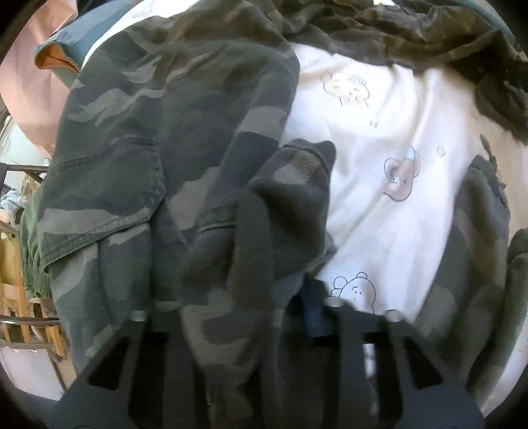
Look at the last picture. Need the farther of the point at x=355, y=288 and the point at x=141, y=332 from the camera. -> point at x=355, y=288
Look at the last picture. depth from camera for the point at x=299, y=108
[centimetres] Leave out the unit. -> 15.4
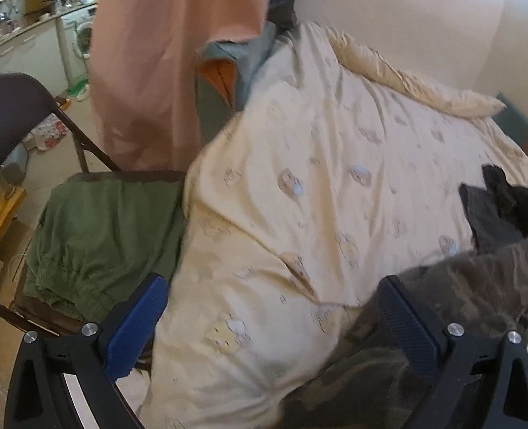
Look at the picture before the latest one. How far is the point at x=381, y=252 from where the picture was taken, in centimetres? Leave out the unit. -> 11.0
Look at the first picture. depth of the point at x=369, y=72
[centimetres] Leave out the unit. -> 16.1
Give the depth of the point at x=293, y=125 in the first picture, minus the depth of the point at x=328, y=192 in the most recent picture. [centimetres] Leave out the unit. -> -26.9
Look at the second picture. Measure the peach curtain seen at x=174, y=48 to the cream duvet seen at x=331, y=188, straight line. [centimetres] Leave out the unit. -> 47.7
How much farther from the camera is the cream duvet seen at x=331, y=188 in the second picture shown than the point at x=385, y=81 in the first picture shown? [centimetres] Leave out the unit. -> 26.5
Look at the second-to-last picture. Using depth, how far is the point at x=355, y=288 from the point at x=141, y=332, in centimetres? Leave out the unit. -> 11.3
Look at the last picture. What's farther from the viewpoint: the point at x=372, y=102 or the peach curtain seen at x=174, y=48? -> point at x=372, y=102
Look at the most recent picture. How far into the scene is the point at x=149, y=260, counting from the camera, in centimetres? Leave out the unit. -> 32.9
